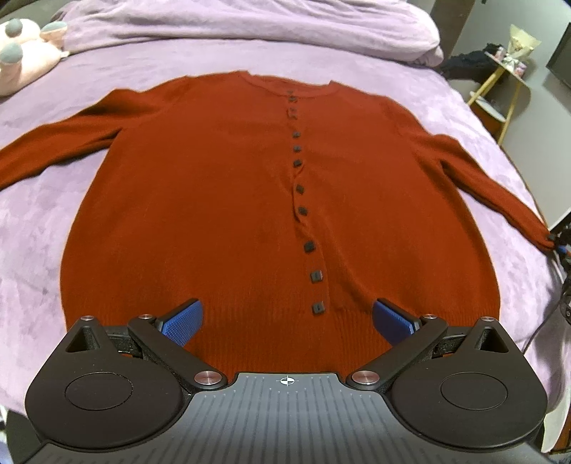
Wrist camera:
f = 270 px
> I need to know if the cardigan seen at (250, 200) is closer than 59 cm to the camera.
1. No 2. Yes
2. Yes
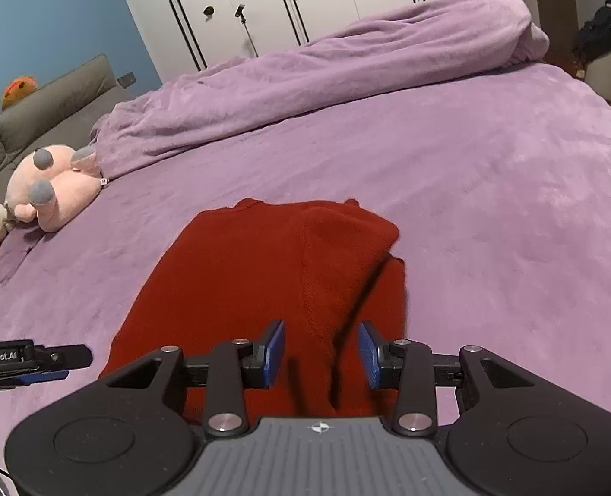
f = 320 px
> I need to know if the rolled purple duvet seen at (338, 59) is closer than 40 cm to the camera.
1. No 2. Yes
1. No
